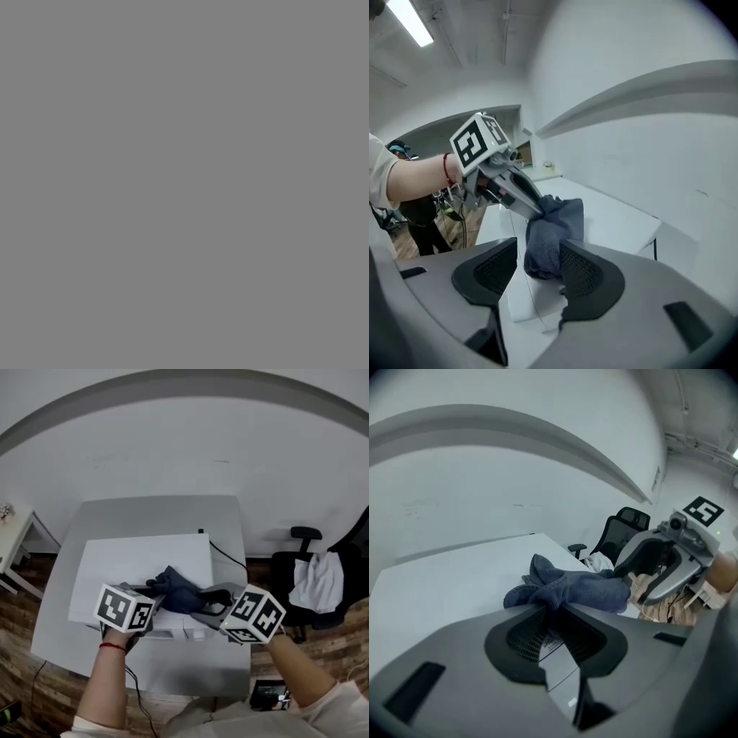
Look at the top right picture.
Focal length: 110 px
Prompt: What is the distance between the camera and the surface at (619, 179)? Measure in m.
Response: Around 0.767 meters

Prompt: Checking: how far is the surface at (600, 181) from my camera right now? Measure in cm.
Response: Around 96.1 centimeters

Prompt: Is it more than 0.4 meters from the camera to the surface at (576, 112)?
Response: Yes

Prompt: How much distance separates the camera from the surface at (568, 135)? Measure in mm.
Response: Around 1259 millimeters

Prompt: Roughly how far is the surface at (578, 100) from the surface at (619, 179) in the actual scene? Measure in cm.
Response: Around 68.1 centimeters

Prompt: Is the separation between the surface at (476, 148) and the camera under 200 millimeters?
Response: Yes

